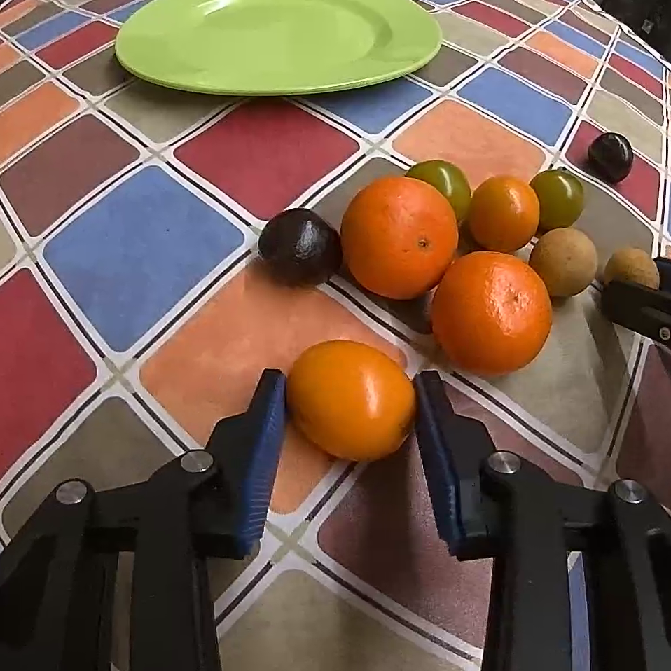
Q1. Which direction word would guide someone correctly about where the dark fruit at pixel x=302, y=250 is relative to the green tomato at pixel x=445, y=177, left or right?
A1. left

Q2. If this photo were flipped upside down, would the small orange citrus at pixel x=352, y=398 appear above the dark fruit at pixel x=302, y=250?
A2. yes

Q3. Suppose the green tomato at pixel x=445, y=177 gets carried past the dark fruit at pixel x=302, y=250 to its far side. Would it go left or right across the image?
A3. left

